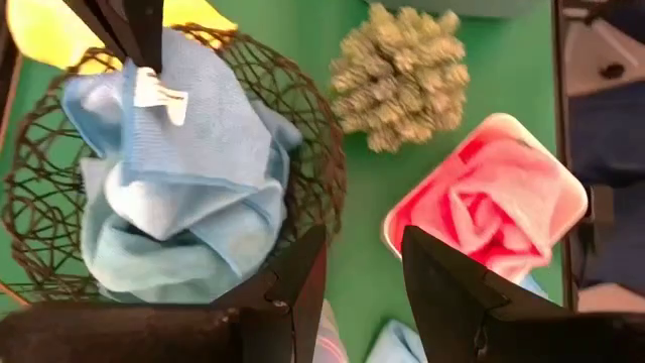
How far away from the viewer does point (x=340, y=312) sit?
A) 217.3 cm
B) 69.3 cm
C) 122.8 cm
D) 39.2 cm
D) 39.2 cm

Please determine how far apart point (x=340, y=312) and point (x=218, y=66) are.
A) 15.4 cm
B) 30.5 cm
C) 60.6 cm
B) 30.5 cm

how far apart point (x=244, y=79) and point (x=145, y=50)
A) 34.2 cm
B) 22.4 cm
B) 22.4 cm

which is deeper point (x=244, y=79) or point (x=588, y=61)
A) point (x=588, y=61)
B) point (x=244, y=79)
A) point (x=588, y=61)

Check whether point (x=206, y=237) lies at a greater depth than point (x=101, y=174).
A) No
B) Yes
A) No

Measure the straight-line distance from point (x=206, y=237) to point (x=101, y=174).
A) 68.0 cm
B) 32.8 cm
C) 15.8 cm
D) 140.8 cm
C) 15.8 cm

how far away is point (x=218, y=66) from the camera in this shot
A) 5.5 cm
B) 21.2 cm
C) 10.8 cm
B) 21.2 cm

